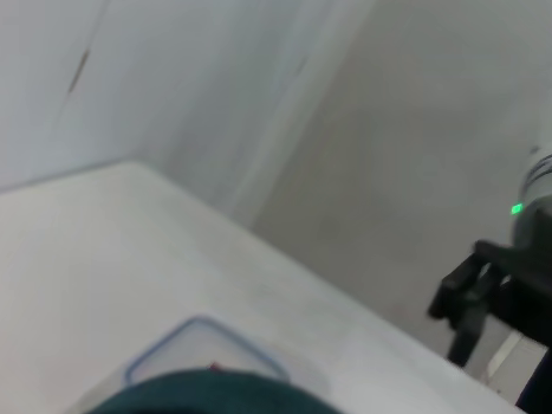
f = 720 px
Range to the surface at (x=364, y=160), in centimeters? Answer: Roughly 179.7 centimeters.
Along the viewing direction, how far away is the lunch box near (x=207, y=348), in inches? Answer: Somewhere near 24.4 inches.
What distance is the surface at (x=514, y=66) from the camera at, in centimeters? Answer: I'd say 164.3 centimeters.
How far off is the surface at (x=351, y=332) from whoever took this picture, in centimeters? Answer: I'd estimate 78.3 centimeters.
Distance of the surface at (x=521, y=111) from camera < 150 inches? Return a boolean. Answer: true
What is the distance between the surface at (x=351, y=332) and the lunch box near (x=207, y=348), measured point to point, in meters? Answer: 0.216 meters or so.
